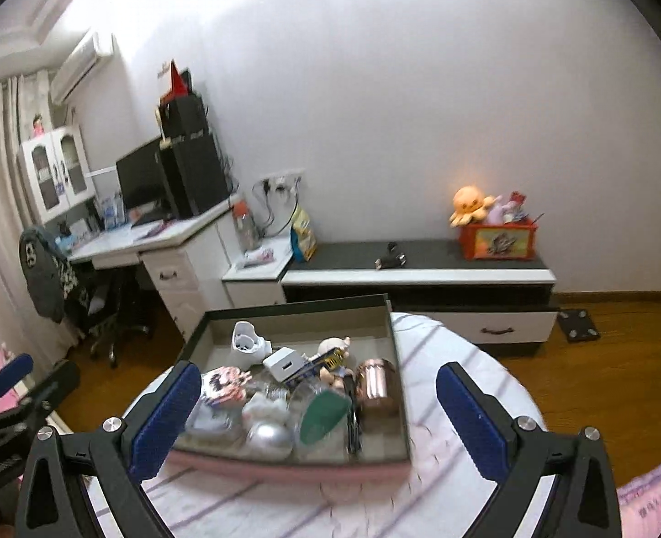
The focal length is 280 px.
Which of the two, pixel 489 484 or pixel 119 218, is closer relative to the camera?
pixel 489 484

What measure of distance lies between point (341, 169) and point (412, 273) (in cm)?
57.9

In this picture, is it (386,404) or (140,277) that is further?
(140,277)

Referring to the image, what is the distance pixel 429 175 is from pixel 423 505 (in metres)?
1.24

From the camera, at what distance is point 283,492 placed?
209 millimetres

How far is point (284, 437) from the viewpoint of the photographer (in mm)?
232

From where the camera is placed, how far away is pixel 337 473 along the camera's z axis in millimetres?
193

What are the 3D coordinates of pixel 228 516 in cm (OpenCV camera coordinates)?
(-9.7, 24.1, 18.1)

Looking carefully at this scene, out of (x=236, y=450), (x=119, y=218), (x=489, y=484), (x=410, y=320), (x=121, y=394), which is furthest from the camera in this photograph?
(x=119, y=218)

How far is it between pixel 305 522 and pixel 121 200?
2.26 meters

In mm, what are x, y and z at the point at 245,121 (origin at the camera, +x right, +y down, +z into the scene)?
(-413, -740, 1227)

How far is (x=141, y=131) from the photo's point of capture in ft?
4.43

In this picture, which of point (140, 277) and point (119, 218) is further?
point (140, 277)

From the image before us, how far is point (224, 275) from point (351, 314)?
102.9 cm

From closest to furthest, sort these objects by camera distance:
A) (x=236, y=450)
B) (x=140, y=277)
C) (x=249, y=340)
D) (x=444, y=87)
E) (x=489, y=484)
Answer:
(x=489, y=484) → (x=236, y=450) → (x=249, y=340) → (x=444, y=87) → (x=140, y=277)

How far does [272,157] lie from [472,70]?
1044 mm

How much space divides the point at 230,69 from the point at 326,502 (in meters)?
1.59

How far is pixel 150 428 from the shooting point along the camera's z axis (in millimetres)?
61

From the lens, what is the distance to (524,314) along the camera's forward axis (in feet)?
3.13

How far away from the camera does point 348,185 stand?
4.240 ft

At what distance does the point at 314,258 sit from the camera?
1.33 m

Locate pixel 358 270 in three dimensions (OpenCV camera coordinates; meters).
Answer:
(0.114, 0.006, 1.156)

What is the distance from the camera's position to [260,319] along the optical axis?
406 mm
